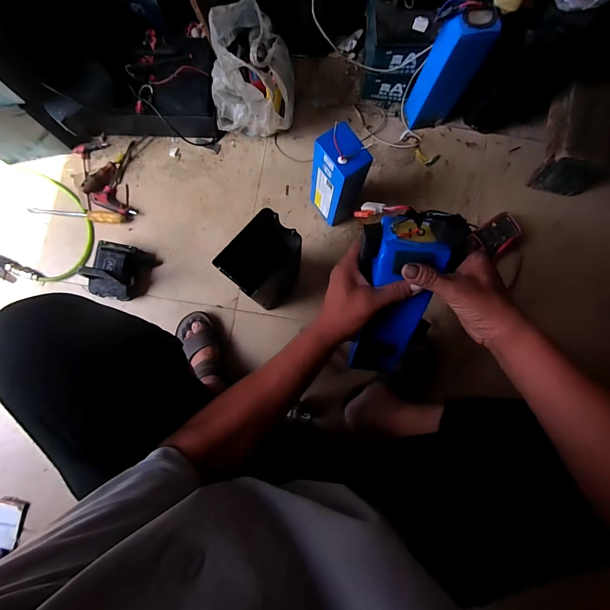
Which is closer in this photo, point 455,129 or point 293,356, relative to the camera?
point 293,356

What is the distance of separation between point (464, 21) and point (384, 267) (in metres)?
0.599

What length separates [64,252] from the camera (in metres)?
0.839

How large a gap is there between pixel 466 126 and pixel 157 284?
0.952 m

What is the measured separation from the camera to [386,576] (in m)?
0.197

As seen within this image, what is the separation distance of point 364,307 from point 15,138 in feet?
3.223

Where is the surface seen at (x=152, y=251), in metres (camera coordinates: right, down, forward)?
(-0.398, -0.140, 0.823)

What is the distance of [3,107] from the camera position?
713 mm

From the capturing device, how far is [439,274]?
35.6 centimetres

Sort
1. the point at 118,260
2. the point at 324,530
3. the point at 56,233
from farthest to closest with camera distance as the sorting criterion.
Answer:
the point at 56,233 > the point at 118,260 > the point at 324,530

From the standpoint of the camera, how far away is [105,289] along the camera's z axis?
761mm

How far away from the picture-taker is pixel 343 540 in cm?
22.0

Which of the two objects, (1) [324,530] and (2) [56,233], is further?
(2) [56,233]

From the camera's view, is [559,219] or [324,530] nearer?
[324,530]

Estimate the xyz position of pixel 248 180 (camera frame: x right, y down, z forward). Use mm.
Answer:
(-153, -338, 856)

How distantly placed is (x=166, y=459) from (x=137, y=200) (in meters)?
0.745

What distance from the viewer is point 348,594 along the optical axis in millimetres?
192

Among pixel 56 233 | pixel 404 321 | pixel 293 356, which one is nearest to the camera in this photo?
pixel 293 356

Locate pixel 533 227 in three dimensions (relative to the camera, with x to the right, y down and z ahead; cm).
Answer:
(64.3, -21.7, 89.0)

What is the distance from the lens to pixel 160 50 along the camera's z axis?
78.4cm

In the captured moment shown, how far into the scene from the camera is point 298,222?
842 millimetres

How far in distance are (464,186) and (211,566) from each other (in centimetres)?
96.2

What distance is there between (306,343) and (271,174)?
626mm
